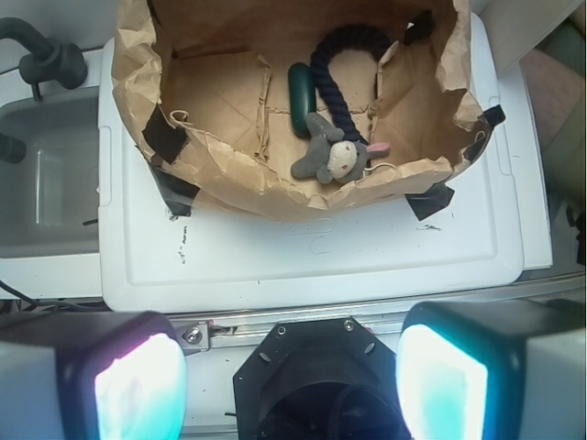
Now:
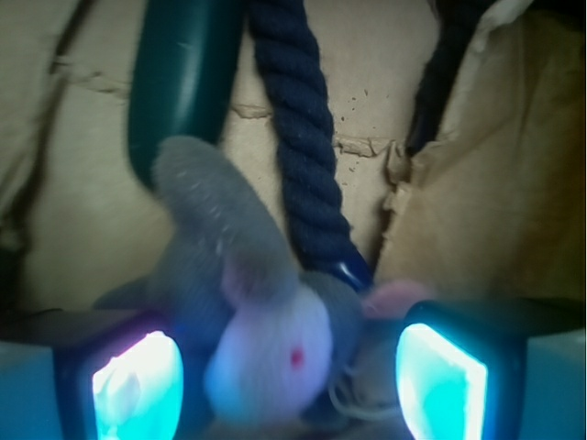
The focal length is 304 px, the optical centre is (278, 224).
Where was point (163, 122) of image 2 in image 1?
[302, 113]
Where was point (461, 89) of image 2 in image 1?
[379, 83]
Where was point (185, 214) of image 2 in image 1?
[315, 129]
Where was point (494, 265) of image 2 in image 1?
[419, 137]
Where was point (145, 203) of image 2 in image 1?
[297, 140]
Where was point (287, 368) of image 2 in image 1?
[345, 150]
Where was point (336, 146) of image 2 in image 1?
[350, 112]
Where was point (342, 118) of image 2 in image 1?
[350, 104]
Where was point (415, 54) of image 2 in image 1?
[370, 77]
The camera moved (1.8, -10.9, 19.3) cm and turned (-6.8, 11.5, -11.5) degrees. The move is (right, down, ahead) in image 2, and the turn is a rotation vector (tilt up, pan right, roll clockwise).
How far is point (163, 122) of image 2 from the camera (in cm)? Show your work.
Match in image 1: (302, 113)
Lens distortion: small
Corrected for the turn = (302, 113) rotated by (6.8, -11.5, 11.5) degrees = (267, 72)
Disparity in x = 267 - 163 = 104 px
Pixels from centre = 267 - 278 = -11 px
Depth = (focal length * move right - pixels from centre * move ahead) / disparity = (304 * 1.8 - (-11) * 19.3) / 104 = (547.2 - (-212.3)) / 104 = 759.5 / 104 = 7.3 cm
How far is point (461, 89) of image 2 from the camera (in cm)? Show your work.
Match in image 1: (379, 83)
Lens distortion: too large to triangulate
Depth ~ 7.2 cm
